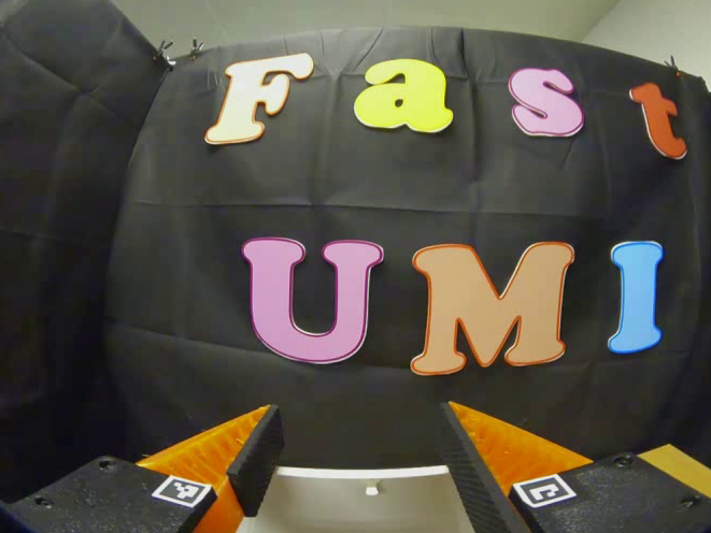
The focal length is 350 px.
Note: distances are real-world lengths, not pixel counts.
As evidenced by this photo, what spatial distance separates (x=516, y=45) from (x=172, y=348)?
124.7 cm

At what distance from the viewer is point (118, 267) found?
717 millimetres

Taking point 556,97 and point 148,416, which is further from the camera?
point 148,416

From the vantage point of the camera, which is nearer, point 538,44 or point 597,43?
point 538,44

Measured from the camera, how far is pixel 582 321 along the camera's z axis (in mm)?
588

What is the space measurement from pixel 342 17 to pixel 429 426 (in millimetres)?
2332

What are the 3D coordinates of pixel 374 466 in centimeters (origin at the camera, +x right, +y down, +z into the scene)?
(3.9, 51.5, 64.3)

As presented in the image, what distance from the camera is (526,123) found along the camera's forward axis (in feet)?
2.073

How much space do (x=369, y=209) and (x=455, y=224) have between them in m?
0.176

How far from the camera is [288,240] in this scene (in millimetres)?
698

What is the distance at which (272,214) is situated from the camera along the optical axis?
70.6 centimetres

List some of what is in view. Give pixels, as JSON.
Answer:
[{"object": "raised bin lid", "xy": [366, 513]}]

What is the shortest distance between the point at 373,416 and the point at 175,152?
0.857m

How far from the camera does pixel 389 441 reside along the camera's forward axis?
25.29 inches

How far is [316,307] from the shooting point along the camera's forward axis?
0.682 meters

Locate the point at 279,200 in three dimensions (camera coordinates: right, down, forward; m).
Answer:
(-0.165, -0.160, 0.706)

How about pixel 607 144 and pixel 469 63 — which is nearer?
pixel 607 144

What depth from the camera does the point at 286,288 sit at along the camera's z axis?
69.2cm
